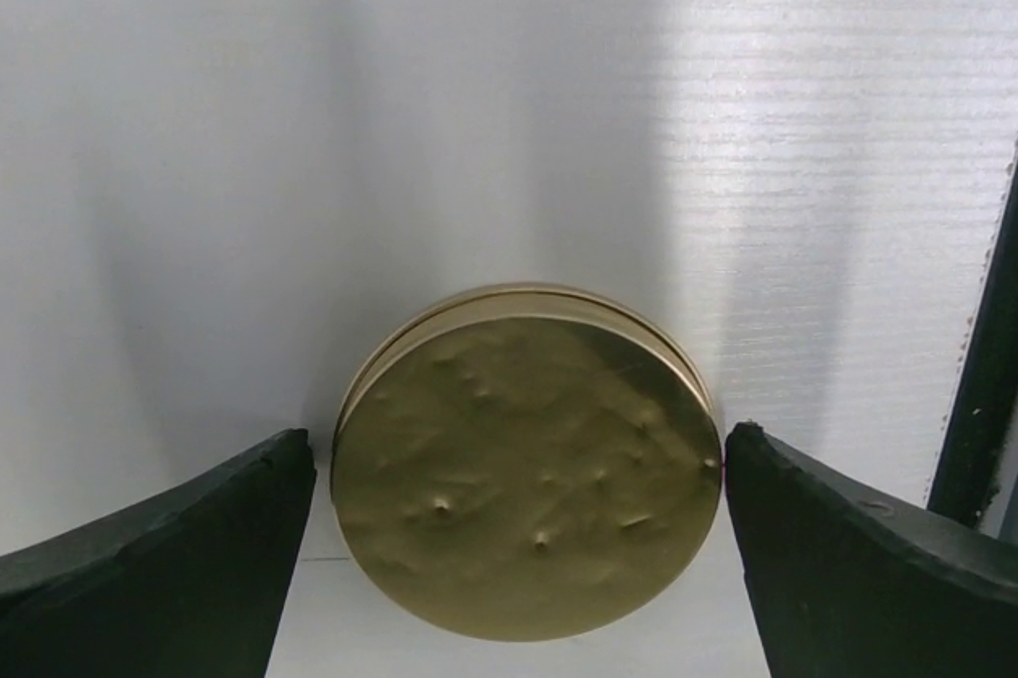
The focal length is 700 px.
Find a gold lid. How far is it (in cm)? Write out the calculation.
Pixel: (529, 451)
Edges: (333, 463), (720, 463)
Size in the image = 720 - 333 = 387 px
Actual size: about 7.7 cm
Depth = focal length * actual size / size in the image = 700 * 7.7 / 387 = 13.9 cm
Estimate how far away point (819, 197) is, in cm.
13.0
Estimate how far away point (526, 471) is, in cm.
13.8
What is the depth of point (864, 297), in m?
0.139
